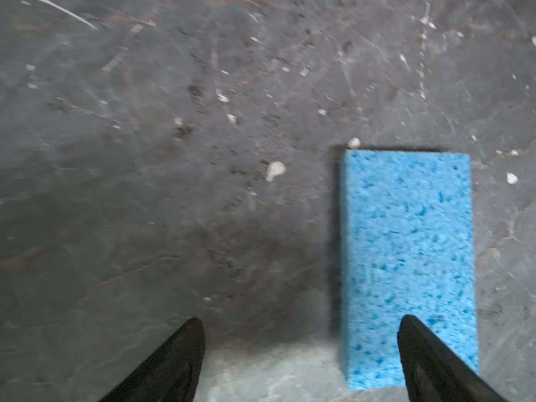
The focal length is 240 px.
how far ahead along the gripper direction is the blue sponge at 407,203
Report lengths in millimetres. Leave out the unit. 56
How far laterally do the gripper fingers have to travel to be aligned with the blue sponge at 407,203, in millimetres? 59 right
